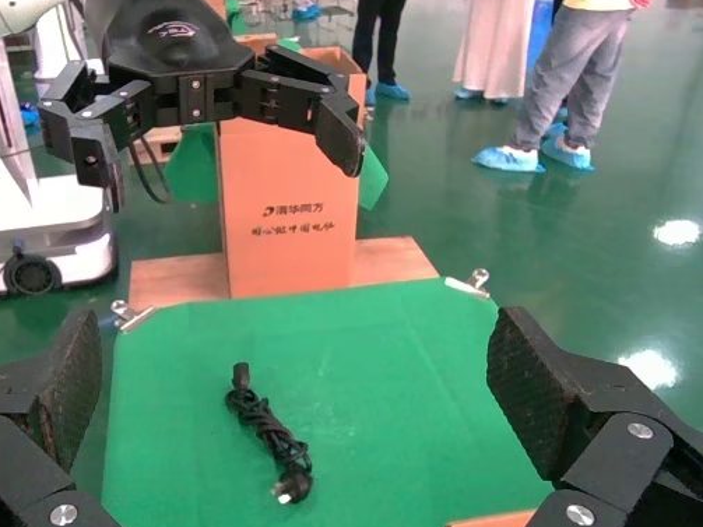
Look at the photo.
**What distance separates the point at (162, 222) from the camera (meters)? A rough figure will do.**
2.57

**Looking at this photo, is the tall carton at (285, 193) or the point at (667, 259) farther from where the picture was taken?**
point at (667, 259)

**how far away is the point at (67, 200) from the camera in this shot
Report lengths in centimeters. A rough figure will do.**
216

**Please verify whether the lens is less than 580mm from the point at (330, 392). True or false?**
False.

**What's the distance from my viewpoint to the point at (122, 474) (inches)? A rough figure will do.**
27

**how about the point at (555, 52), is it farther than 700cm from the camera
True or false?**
False.

